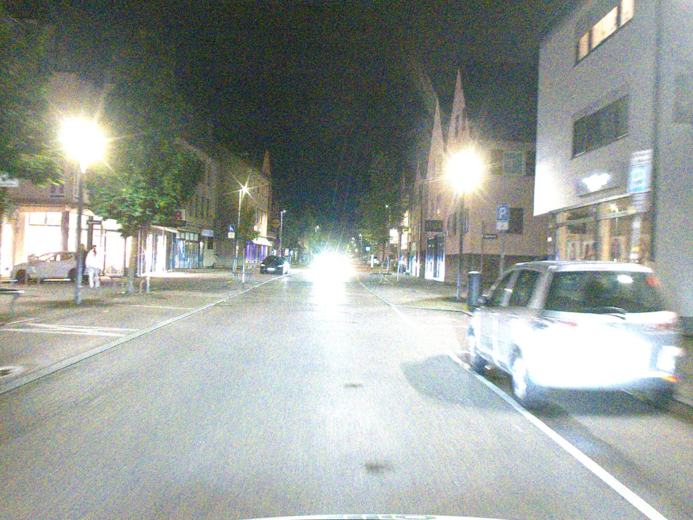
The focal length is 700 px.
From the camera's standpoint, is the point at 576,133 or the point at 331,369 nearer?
the point at 331,369

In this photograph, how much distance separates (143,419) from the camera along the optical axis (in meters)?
6.69

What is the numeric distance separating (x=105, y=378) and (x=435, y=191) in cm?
4270

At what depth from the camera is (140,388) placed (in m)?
8.12

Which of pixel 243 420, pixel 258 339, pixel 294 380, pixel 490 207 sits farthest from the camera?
pixel 490 207

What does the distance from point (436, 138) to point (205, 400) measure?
4464 cm

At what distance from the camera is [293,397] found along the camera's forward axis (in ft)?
25.7

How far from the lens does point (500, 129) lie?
121 feet

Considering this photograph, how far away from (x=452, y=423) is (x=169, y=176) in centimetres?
1881

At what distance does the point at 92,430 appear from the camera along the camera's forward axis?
6161mm

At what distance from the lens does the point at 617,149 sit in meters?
18.6

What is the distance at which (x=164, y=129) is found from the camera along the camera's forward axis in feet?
79.9

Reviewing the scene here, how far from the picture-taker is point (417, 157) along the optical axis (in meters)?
59.4

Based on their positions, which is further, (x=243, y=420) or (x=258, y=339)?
(x=258, y=339)

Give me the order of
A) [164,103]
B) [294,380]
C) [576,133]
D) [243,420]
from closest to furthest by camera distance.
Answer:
[243,420], [294,380], [576,133], [164,103]

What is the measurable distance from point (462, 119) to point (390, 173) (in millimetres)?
5084

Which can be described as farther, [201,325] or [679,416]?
[201,325]

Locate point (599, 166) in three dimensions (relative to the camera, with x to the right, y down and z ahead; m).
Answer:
(7.15, -2.53, 19.79)

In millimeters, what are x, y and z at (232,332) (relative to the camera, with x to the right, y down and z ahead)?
(-2357, 1437, 14498)

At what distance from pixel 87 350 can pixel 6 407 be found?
4.13m

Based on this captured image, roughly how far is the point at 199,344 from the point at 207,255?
2037 inches

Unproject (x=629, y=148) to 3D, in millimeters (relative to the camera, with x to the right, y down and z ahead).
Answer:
(7221, -2704, 17826)

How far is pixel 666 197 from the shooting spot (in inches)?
631
